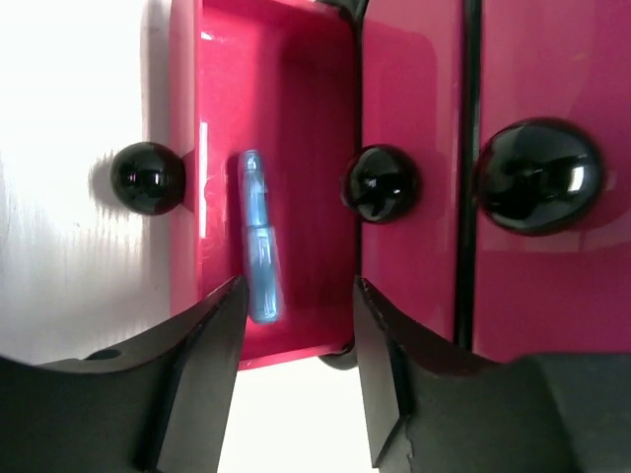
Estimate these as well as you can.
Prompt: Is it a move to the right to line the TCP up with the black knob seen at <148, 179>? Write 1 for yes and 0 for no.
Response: 0

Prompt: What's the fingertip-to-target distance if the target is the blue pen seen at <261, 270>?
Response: Roughly 2 inches.

